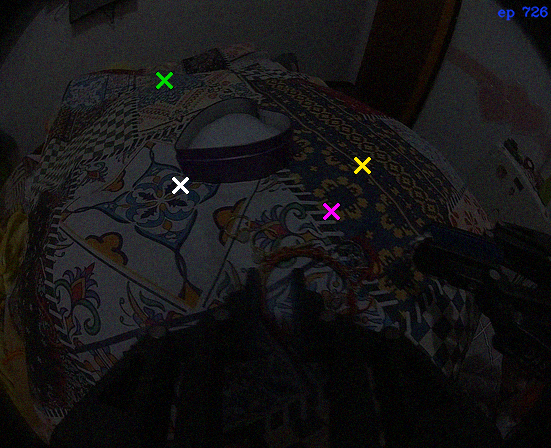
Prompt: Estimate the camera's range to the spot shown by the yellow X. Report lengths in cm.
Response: 18.0 cm

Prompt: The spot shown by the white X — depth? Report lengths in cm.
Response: 16.6 cm

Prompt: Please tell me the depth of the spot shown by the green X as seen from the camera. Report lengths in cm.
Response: 26.9 cm

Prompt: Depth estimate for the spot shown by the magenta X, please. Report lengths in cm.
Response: 15.2 cm

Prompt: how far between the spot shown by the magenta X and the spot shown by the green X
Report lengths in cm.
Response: 35.5 cm

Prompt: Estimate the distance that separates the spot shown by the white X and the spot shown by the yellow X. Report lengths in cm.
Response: 16.3 cm

